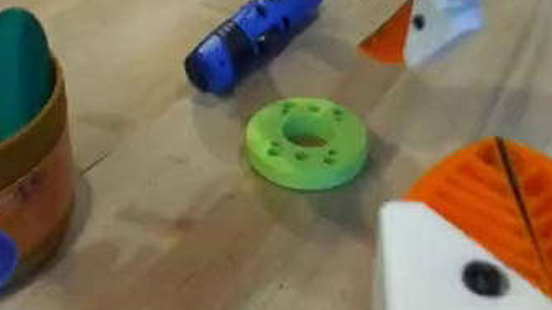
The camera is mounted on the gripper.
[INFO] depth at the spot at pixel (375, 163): 0.440 metres.
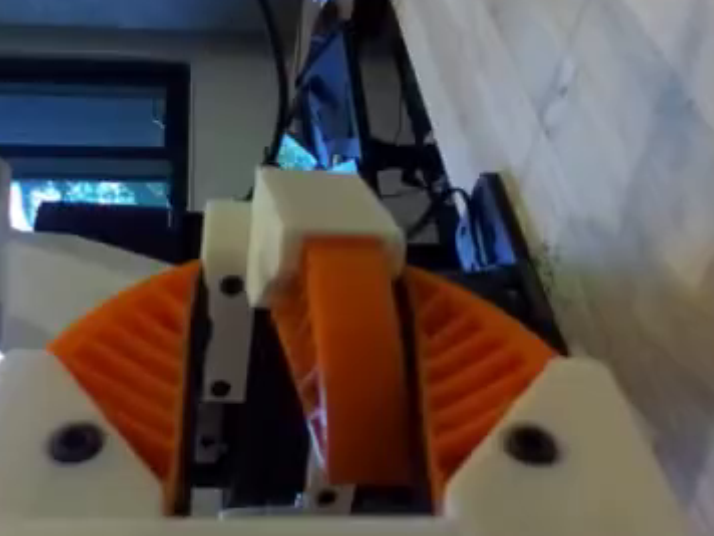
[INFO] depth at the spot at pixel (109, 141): 3.435 metres.
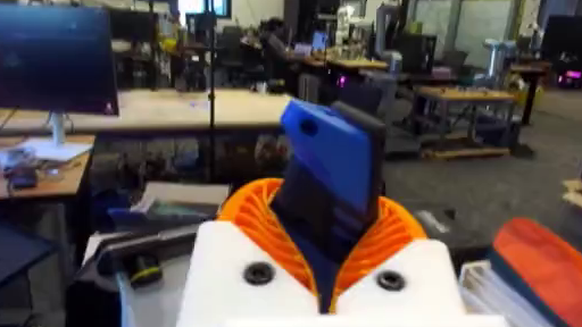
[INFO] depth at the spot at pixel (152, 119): 2.172 metres.
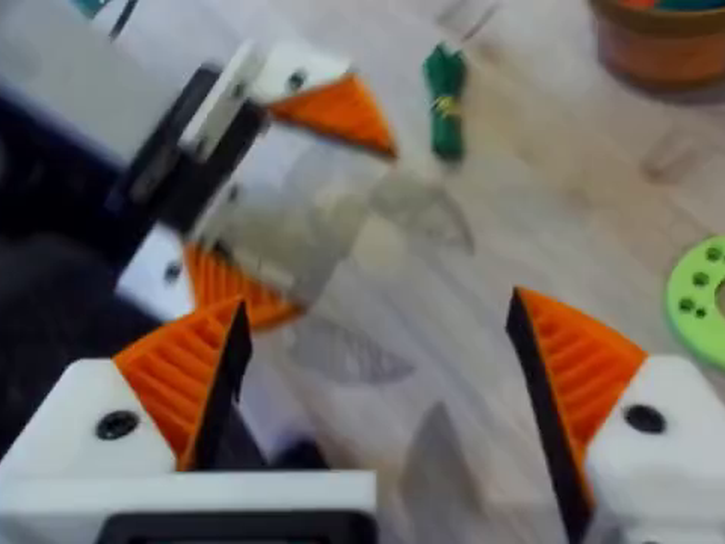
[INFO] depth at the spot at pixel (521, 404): 0.387 metres.
